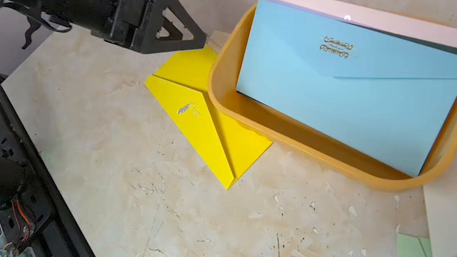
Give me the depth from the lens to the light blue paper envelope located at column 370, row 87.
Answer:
Approximately 29.2 cm.
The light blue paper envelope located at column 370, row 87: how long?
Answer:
Approximately 22.1 cm.
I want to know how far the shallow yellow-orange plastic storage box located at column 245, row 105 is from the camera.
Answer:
Approximately 38.4 cm.
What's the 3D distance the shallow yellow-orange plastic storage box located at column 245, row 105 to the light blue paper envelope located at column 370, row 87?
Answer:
Approximately 15.4 cm.
